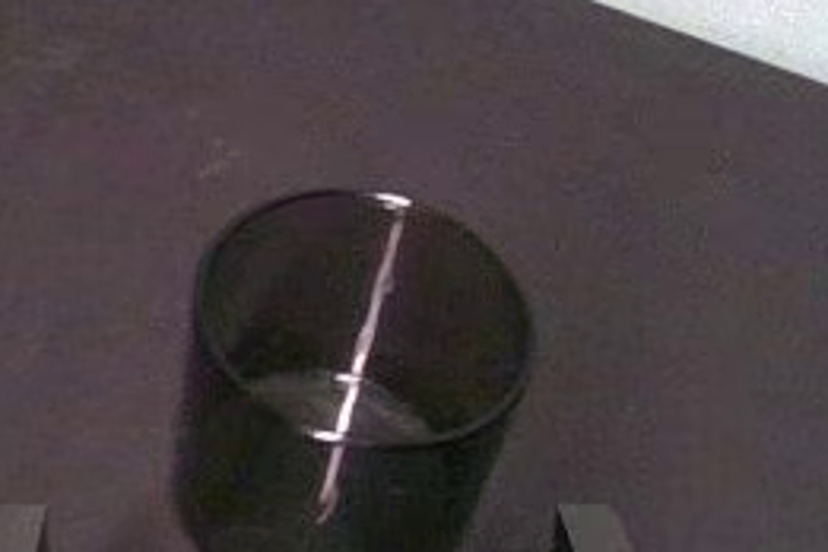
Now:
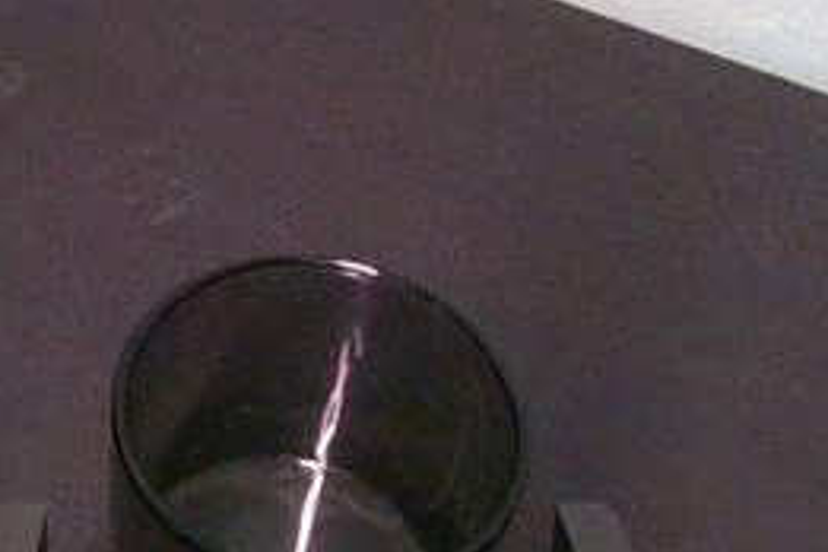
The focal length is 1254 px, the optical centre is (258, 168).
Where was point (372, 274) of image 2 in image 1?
[407, 205]
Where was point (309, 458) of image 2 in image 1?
[345, 373]
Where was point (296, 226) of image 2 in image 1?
[330, 180]
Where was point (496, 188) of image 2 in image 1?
[502, 151]
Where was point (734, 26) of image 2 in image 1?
[715, 13]
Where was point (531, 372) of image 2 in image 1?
[533, 305]
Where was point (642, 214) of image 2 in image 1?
[631, 174]
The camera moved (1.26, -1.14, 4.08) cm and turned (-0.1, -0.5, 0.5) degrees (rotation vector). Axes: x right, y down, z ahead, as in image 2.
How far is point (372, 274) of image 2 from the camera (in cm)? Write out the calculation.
Match in image 1: (407, 205)
Lens distortion: small
With the camera's turn undone = (407, 205) rotated by (0.1, 0.5, -0.5) degrees = (418, 201)
Shift in y = 201 - 274 = -73 px
Pixels from centre = 201 - 168 = 33 px
Depth = (focal length · move down - pixels from centre · move ahead) / shift = (1254 · (-1.14) - 33 · 4.08) / (-73) = (-1429.56 - 134.64) / (-73) = -1564.2 / (-73) = 21.4 cm
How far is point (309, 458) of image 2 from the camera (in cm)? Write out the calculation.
Match in image 1: (345, 373)
Lens distortion: small
With the camera's turn undone = (345, 373) rotated by (0.1, 0.5, -0.5) degrees = (358, 370)
Shift in y = 370 - 458 = -88 px
Pixels from centre = 370 - 168 = 202 px
Depth = (focal length · move down - pixels from centre · move ahead) / shift = (1254 · (-1.14) - 202 · 4.08) / (-88) = (-1429.56 - 824.16) / (-88) = -2253.72 / (-88) = 25.6 cm
